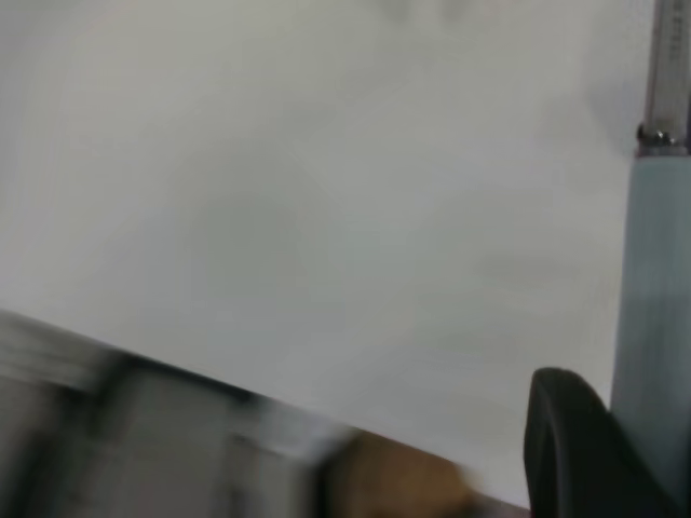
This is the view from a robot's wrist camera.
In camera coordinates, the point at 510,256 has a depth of 329 mm.
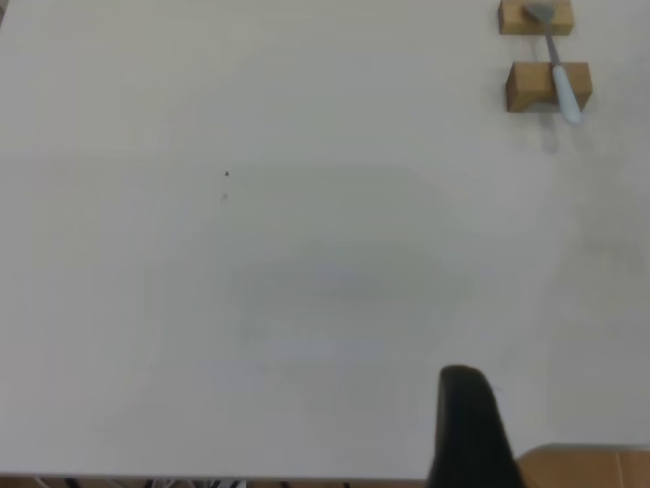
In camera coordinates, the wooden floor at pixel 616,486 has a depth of 992 mm.
